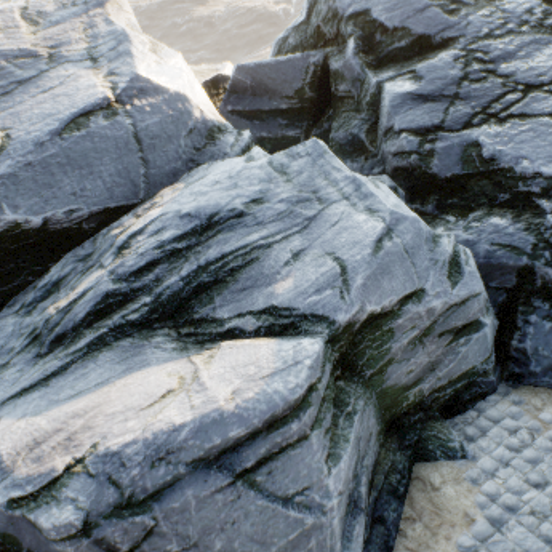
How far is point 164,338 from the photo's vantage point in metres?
6.28

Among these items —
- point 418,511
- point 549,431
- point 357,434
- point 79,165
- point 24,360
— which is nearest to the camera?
point 357,434

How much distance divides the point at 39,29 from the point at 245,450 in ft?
40.7

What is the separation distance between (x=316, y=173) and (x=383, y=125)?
263 centimetres

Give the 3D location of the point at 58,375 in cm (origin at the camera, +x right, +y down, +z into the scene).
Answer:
(-254, 114, 643)

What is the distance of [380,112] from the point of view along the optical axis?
389 inches

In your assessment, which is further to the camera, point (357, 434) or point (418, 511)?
point (418, 511)

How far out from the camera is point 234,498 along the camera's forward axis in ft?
15.1

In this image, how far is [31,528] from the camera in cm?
461

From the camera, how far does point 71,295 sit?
7.27 metres

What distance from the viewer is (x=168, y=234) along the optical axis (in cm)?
727

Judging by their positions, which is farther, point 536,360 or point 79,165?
point 79,165

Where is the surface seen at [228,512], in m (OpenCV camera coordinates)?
(-0.38, 2.00, 4.60)

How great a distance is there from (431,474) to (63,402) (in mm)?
4352

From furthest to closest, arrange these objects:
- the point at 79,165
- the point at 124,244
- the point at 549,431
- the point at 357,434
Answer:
the point at 79,165
the point at 124,244
the point at 549,431
the point at 357,434

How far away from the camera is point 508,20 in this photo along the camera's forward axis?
30.8 feet

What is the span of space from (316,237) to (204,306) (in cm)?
165

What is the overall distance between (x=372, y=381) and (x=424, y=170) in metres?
4.22

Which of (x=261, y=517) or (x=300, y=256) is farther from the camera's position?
(x=300, y=256)

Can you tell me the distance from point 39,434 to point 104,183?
15.4 feet

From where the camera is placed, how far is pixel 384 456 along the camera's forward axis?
20.7 feet

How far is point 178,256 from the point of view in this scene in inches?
279

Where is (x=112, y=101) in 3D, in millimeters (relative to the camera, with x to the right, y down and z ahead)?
(-2910, -3187, 9313)
